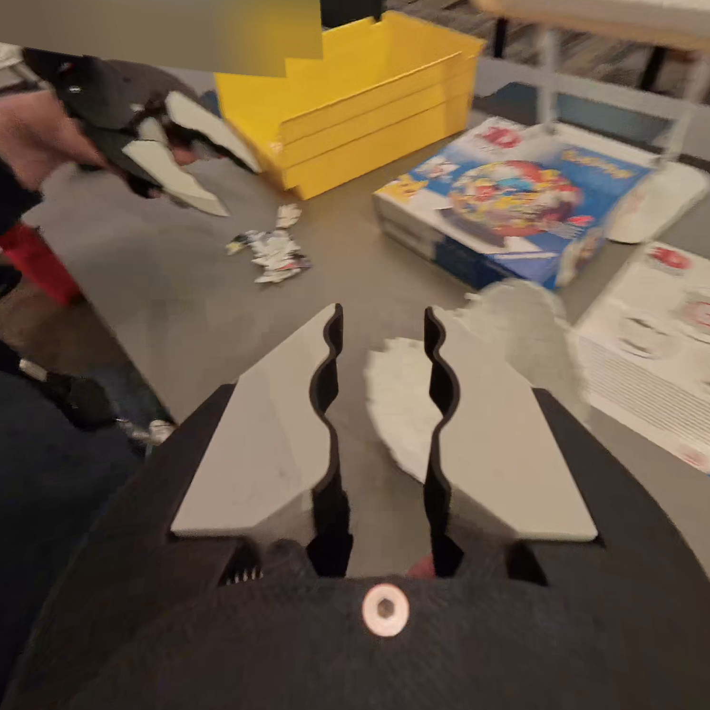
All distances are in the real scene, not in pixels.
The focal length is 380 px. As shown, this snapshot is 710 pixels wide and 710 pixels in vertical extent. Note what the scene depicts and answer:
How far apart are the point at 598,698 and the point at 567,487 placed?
32 millimetres

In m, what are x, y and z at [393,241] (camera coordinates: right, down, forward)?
(0.044, -0.126, 0.420)

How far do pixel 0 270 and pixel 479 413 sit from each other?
7.250 feet

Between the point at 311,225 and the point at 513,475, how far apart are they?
17.05 inches

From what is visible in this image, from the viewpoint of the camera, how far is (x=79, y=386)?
31.2 centimetres

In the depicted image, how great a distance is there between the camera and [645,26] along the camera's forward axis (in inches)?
11.05

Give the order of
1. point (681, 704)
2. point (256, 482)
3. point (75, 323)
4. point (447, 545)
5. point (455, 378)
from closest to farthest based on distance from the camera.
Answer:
point (681, 704), point (256, 482), point (455, 378), point (447, 545), point (75, 323)

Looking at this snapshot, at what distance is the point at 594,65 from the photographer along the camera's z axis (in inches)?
80.75

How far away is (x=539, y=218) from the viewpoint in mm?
333

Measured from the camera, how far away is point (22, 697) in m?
0.049

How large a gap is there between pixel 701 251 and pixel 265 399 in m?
0.454

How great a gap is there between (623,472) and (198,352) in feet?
1.184

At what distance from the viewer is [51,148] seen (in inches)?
15.17

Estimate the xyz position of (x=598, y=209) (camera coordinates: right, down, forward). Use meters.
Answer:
(0.221, -0.132, 0.326)

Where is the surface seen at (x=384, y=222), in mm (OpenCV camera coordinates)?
(35, -146, 416)

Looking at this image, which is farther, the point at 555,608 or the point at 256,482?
the point at 256,482

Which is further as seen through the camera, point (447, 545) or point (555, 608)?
point (447, 545)

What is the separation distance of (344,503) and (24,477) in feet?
0.583

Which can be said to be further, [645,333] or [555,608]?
[645,333]

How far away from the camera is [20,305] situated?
1667 millimetres

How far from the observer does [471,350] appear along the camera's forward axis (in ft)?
0.348

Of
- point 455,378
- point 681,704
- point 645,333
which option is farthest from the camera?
point 645,333

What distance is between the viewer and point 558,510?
6.4 centimetres
